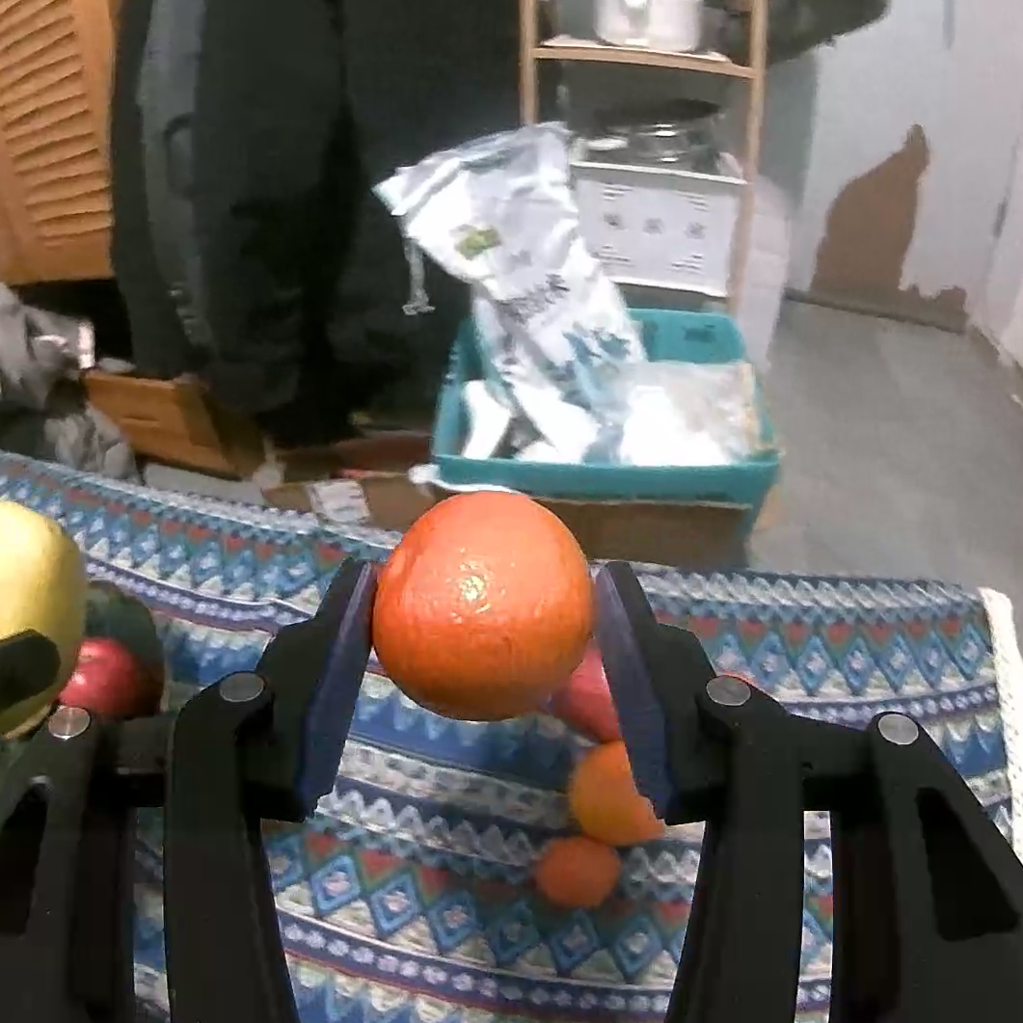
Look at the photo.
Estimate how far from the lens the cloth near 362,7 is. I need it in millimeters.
496 millimeters
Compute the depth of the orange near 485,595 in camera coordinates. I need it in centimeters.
10.1 centimeters
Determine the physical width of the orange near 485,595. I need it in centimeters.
4.1 centimeters
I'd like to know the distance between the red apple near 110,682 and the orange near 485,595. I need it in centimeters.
37.1 centimeters
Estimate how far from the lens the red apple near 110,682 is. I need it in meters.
0.324 meters
